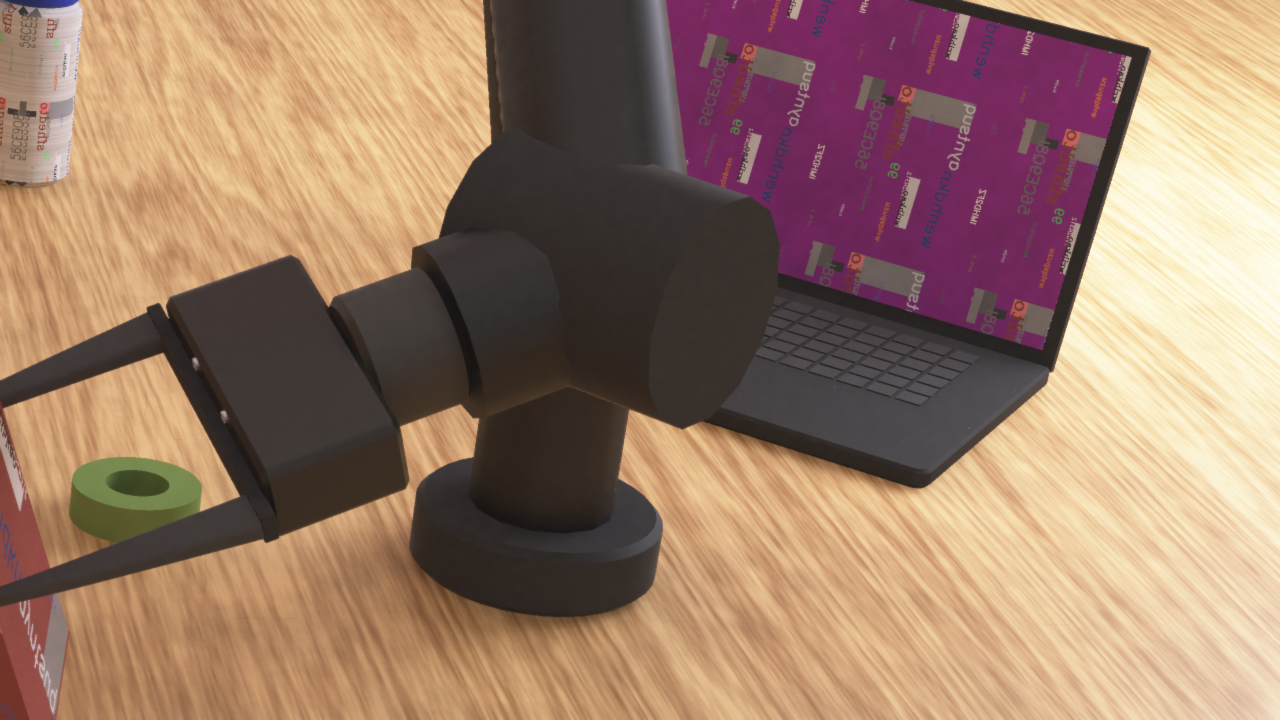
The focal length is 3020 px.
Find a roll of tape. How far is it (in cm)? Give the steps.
Pixel: (131, 496)
Opposite edges: (70, 500), (200, 500)
Span in pixels = 200 - 70 = 130 px
Real span ≈ 6.4 cm
Distance = focal length × real span / span in pixels = 3020 × 6.4 / 130 = 148.7 cm
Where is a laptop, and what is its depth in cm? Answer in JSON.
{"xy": [904, 208], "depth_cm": 194.3}
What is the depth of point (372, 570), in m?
1.503
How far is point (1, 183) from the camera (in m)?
1.961
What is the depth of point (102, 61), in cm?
225.8
